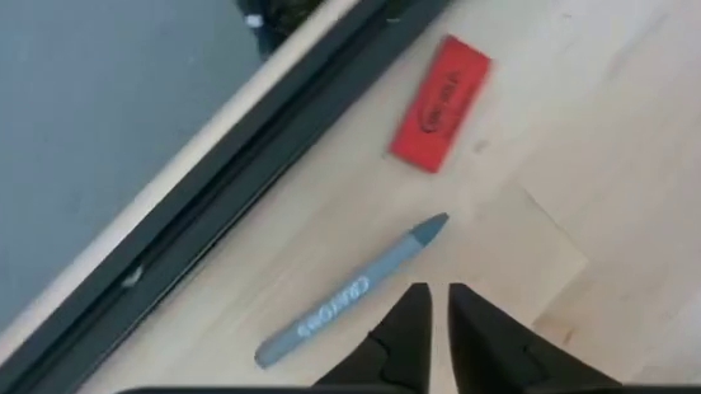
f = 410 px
the grey crayon side-to-side offset from the fingertips:
Left 29 mm
delta to the red eraser (gripper frame):
Right 3 mm, then up 48 mm, then forward 59 mm
remaining end effector advance to the grey crayon:
40 mm
